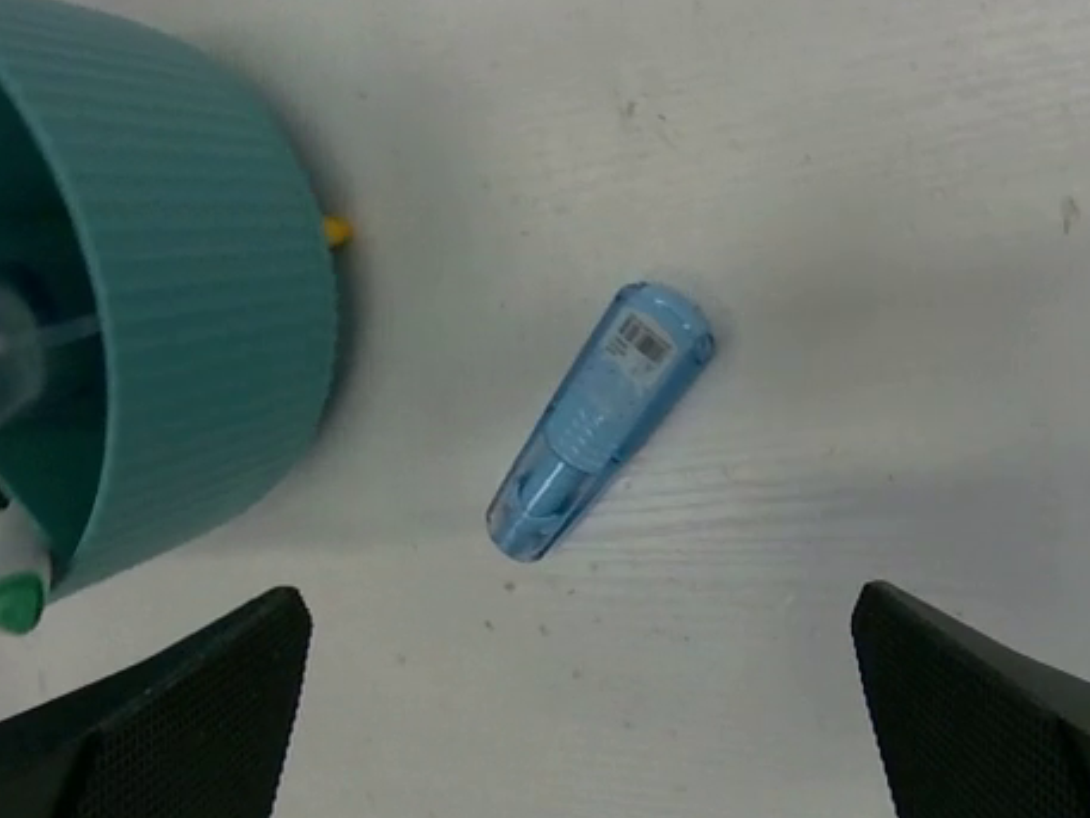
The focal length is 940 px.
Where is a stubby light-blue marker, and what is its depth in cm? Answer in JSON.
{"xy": [649, 346], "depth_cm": 22.5}
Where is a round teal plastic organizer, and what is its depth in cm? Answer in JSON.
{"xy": [108, 160], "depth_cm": 18.4}
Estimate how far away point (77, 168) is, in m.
0.177
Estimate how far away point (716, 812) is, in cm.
26.7
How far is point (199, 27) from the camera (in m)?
0.267
